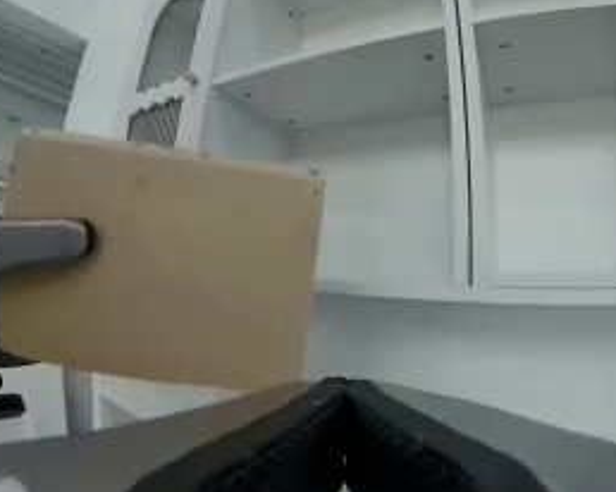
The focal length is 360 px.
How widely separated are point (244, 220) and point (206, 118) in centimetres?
39.0

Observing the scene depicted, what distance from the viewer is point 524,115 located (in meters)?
0.509

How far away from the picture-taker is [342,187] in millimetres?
686

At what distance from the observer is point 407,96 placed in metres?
0.545

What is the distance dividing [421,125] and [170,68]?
19.34 inches

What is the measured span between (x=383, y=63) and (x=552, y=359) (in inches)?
20.16

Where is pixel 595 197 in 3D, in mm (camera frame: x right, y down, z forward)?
(435, -66, 446)

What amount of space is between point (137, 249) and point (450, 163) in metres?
0.515

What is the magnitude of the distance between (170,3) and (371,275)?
71.7 cm

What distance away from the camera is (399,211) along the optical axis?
62.0 cm

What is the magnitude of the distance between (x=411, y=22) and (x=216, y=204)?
63.2 centimetres

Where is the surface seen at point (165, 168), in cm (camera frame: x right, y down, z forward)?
(-9.4, -5.0, 22.8)

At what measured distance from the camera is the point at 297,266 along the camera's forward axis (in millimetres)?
247

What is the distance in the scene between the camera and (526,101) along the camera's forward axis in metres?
0.498

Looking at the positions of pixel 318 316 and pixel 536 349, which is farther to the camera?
pixel 318 316

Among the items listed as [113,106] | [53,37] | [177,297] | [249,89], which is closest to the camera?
[177,297]

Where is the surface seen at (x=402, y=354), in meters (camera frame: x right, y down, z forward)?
(0.160, 0.190, 0.602)

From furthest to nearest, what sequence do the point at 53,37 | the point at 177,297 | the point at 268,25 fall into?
the point at 53,37, the point at 268,25, the point at 177,297

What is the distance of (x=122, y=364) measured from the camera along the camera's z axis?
0.224m

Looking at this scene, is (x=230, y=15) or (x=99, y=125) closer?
(x=230, y=15)

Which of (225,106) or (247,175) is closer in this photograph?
(247,175)

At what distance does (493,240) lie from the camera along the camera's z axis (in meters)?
0.371

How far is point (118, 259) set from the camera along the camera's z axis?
22.4 cm
